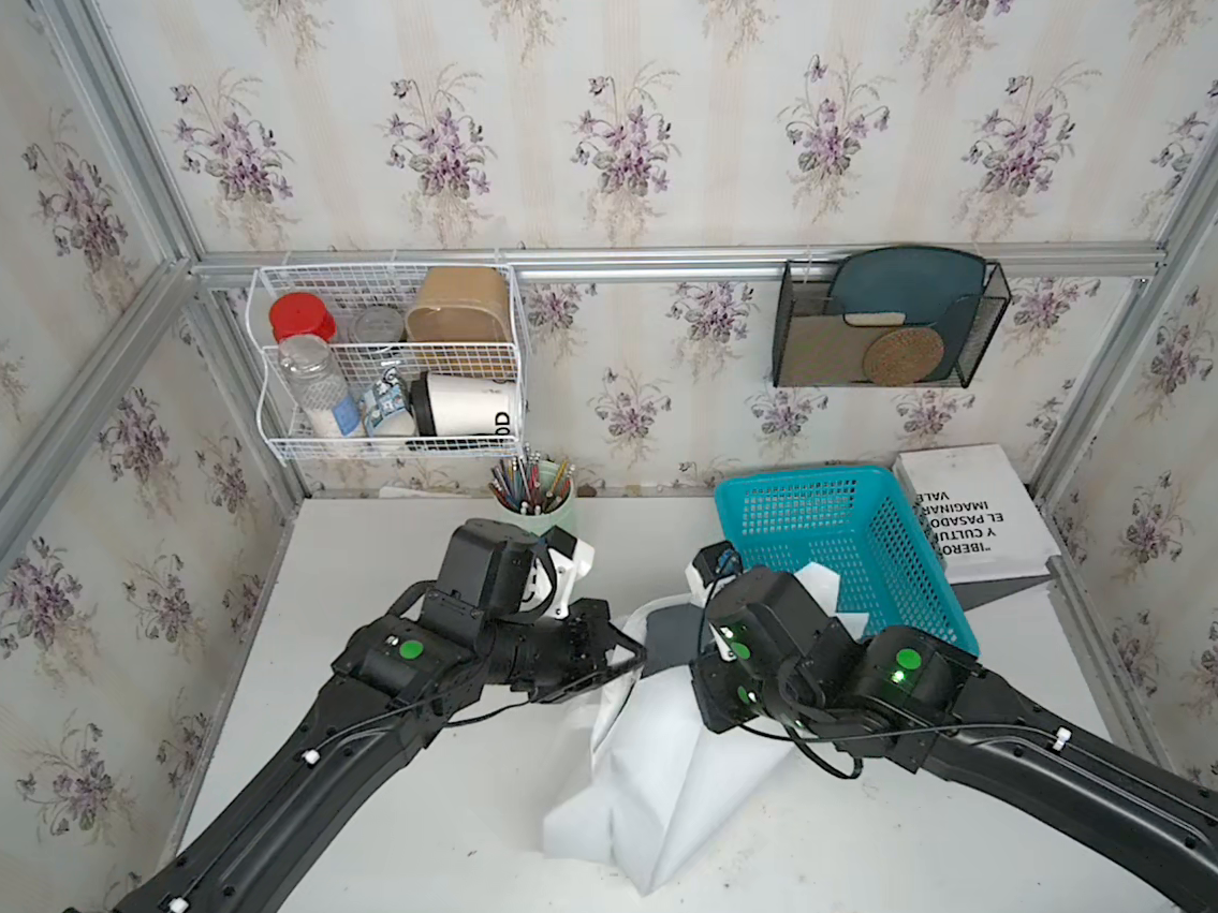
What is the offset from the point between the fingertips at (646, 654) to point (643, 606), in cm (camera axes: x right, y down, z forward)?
-0.3, -4.4, 1.6
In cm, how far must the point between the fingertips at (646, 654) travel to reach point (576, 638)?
10.1
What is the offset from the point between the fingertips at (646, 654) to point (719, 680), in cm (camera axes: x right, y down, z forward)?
5.9, 1.1, -8.9
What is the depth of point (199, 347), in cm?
101.2
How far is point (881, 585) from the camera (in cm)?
110.7
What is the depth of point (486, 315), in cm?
89.6
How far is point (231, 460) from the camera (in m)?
1.10
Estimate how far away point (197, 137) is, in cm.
86.9
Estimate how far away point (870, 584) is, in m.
1.11
